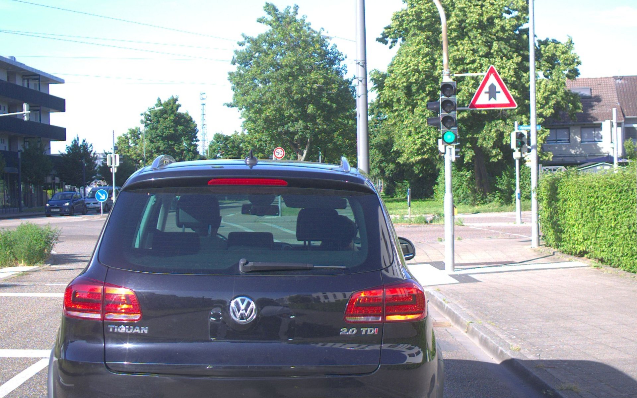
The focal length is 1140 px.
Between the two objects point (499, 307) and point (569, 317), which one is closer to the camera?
point (569, 317)

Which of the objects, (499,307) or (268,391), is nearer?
(268,391)

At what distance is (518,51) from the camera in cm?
4965

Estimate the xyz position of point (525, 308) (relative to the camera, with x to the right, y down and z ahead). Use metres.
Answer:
(2.45, 1.33, 13.31)

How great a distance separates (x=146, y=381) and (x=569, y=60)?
1881 inches

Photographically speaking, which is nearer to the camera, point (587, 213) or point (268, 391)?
point (268, 391)

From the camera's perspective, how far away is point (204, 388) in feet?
15.5

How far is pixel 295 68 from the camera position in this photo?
219 feet

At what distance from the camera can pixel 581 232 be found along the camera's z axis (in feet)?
68.3

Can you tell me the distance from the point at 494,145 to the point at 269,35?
2378cm

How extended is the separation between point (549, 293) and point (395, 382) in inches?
415

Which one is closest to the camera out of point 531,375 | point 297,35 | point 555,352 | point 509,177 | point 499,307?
point 531,375

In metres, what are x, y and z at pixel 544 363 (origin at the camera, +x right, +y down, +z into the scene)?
(1.86, 1.37, 9.27)

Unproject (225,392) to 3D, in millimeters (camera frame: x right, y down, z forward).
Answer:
(-379, 820, 4750)

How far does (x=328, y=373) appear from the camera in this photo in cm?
474

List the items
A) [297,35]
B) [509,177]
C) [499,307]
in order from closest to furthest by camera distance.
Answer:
[499,307], [509,177], [297,35]

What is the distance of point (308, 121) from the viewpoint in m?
67.8

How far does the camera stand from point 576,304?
13449 millimetres

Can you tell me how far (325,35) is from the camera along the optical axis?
66.8 metres

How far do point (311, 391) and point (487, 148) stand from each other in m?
47.7

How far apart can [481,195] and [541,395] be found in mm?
47064

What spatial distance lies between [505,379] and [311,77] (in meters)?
57.6

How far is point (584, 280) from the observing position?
16.9 meters
